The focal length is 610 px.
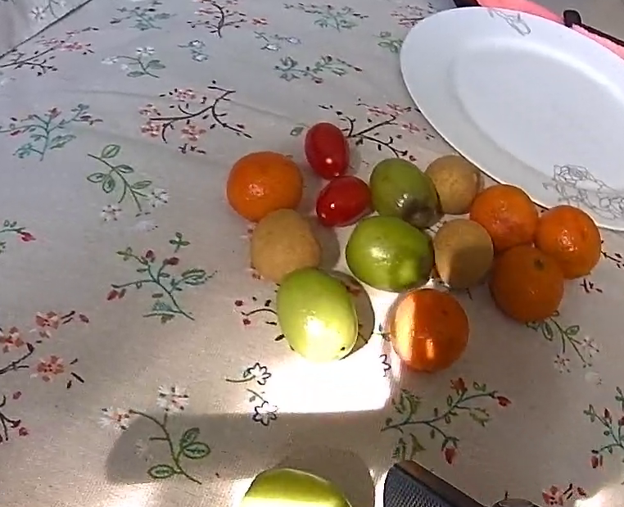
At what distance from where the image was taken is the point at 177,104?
0.304m

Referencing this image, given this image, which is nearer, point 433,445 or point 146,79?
point 433,445

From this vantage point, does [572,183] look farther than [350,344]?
Yes

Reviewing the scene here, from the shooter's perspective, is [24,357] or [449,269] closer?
[24,357]

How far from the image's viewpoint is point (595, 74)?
38.9 cm

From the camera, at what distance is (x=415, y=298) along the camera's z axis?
22.0 centimetres

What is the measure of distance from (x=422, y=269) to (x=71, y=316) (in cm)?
13.6

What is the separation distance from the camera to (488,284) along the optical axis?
25.9cm

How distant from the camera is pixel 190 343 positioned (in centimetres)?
21.9

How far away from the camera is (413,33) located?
0.367 meters

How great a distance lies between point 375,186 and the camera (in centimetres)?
26.6

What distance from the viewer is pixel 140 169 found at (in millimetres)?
271

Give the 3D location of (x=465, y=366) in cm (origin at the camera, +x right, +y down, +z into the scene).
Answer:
(6.1, 4.2, 23.3)

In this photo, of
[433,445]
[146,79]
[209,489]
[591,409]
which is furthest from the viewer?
[146,79]

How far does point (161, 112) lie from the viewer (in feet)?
0.977

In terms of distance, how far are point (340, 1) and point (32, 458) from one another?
378mm

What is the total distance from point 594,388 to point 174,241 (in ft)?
0.619

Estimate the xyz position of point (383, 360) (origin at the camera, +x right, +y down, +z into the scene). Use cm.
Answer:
(2.7, 3.9, 22.7)

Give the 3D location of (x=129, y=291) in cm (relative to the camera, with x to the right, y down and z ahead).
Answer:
(-7.0, 1.4, 22.9)

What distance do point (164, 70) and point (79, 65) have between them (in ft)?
0.167

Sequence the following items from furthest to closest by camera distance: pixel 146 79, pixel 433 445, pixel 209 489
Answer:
pixel 146 79 → pixel 433 445 → pixel 209 489

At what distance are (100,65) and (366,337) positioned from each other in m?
0.218

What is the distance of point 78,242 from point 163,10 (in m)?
0.209
